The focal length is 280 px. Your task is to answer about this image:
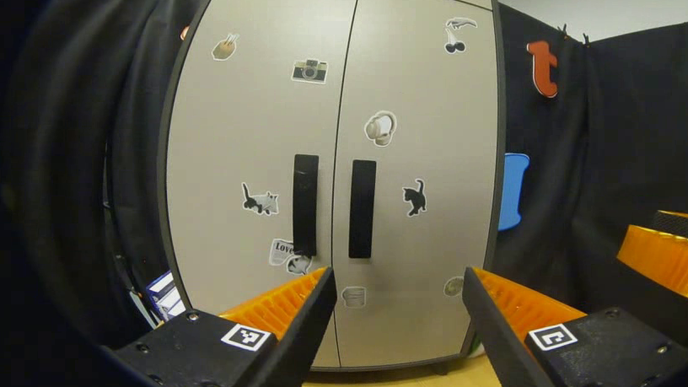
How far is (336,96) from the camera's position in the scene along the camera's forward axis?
35.6 centimetres

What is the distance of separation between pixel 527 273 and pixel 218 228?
1170mm

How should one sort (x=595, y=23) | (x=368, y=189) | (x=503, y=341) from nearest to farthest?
(x=503, y=341), (x=368, y=189), (x=595, y=23)

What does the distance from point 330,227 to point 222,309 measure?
0.882 ft

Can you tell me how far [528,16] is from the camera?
2.195 ft

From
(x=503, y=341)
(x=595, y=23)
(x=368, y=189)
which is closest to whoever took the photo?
(x=503, y=341)

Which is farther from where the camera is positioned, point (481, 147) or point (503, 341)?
point (481, 147)

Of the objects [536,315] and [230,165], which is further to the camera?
[230,165]

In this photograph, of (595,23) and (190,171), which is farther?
(595,23)

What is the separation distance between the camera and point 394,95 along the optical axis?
36.3 cm

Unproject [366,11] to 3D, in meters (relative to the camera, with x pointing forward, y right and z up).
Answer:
(0.331, 0.019, 0.319)

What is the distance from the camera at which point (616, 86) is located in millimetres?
596

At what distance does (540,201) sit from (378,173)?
873 mm

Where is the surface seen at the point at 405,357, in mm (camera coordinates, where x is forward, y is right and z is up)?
(461, 102, -397)

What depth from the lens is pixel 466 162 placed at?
0.392 m

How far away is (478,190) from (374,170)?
0.189m

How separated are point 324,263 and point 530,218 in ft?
2.940

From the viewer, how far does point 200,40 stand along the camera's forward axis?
31.4 cm

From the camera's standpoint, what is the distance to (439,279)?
0.427 m

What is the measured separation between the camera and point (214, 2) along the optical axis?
30.2cm

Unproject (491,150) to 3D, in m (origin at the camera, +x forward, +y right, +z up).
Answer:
(0.392, 0.241, 0.076)

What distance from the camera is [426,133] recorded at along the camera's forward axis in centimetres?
37.8

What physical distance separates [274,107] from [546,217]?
1099 mm
